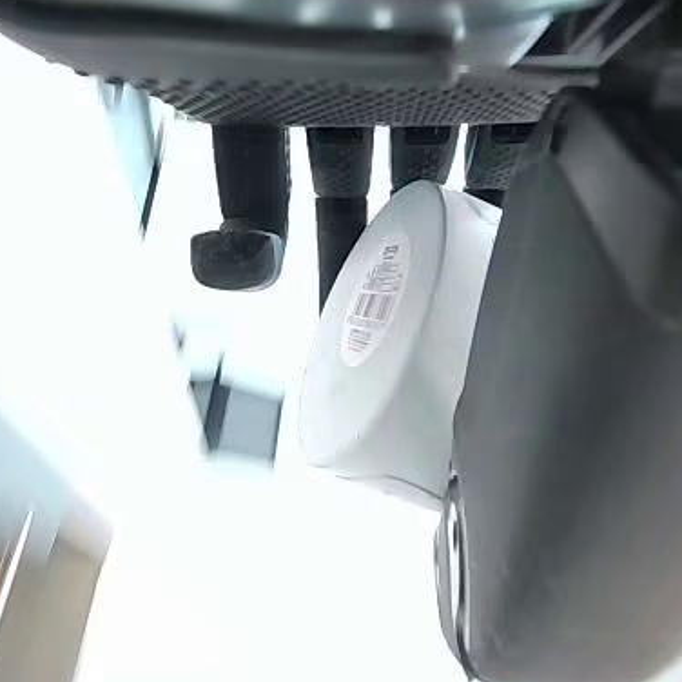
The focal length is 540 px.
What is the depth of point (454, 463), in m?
0.083
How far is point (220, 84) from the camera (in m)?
0.065
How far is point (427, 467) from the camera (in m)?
0.089
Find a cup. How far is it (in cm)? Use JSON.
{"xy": [390, 341], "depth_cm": 9.2}
